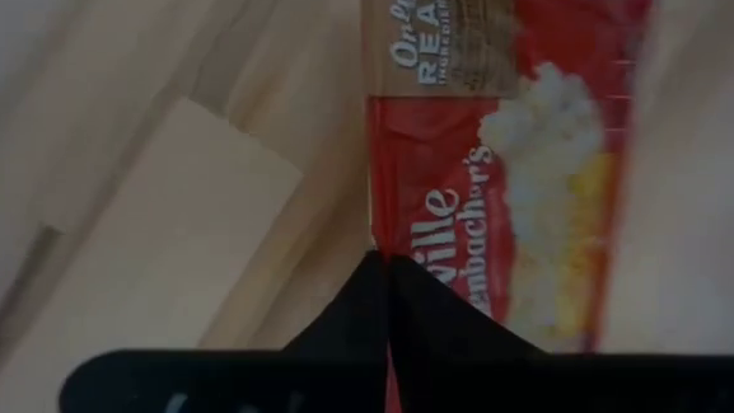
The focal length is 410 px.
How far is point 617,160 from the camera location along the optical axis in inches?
5.53

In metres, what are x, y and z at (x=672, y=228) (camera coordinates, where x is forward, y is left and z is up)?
(0.159, -0.116, -0.008)

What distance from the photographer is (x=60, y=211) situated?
0.10m

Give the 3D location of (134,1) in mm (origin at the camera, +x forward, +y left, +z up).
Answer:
(99, 57, 51)

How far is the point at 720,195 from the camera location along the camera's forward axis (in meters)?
0.16

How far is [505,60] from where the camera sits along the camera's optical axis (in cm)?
11.7

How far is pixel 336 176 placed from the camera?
12.1 cm

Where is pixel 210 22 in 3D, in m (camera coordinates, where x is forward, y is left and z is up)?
(0.104, 0.040, 0.048)

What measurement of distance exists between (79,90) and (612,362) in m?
0.12

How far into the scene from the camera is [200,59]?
0.345ft

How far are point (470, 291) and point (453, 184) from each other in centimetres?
3.3

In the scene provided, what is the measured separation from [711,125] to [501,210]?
9.5cm

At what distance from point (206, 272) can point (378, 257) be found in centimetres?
5.1

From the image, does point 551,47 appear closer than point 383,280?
No

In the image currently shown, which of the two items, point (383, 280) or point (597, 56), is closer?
point (383, 280)

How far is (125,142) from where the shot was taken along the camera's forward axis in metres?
0.10

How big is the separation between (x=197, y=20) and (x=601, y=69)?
0.12m

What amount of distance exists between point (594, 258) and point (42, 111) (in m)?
0.17

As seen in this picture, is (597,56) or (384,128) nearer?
(384,128)

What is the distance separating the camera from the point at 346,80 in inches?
4.57

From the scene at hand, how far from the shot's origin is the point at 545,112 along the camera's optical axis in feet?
0.41
